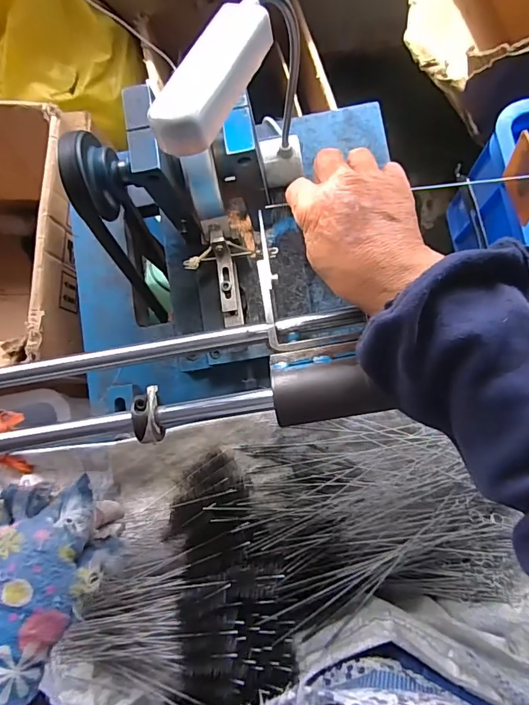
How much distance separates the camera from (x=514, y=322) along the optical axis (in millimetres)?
226

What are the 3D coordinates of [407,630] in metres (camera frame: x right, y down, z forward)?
(0.109, 0.211, 0.342)

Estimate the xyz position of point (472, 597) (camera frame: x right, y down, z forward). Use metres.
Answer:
(0.171, 0.201, 0.368)

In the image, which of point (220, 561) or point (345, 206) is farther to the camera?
point (220, 561)

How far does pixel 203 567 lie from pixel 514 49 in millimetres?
643

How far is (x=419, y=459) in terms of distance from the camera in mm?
383

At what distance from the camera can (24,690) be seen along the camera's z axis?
0.281 m

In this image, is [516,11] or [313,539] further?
[516,11]

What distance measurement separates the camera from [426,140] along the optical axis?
3.436 ft

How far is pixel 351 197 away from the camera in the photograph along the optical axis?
0.859 ft

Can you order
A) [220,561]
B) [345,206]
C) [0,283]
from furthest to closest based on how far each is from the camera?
[0,283], [220,561], [345,206]

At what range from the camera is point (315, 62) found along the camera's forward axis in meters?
0.813

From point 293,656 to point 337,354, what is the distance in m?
0.248

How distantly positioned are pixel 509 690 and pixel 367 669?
0.328ft

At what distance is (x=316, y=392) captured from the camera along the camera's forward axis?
29.0 cm

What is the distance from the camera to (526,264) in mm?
244

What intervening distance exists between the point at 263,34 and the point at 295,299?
228mm

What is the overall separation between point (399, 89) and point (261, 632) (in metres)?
1.132

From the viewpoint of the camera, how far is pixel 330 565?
378 mm

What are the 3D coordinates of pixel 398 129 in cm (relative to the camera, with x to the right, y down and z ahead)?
(33.7, -55.7, 110.5)

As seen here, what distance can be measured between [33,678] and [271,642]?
0.508 ft

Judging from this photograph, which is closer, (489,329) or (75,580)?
(489,329)

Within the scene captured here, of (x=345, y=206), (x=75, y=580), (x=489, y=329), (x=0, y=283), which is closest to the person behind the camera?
(x=489, y=329)
